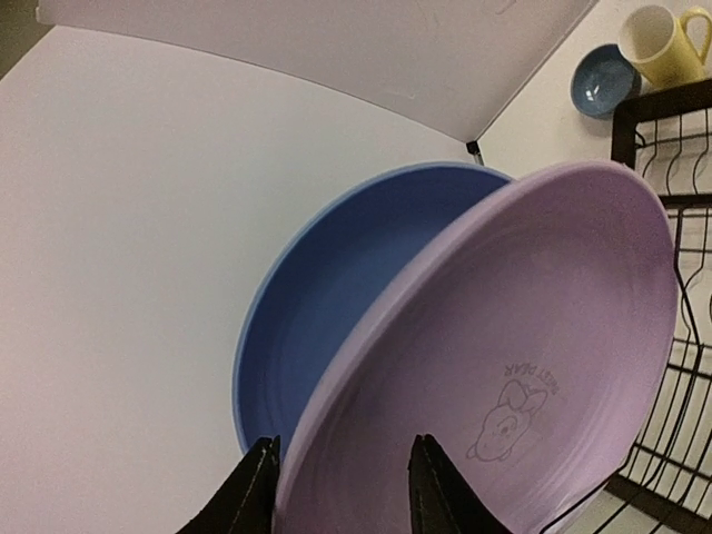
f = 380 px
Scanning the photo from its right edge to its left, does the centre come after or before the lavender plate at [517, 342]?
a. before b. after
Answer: b.
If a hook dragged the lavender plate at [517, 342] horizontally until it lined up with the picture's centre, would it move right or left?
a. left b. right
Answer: a.
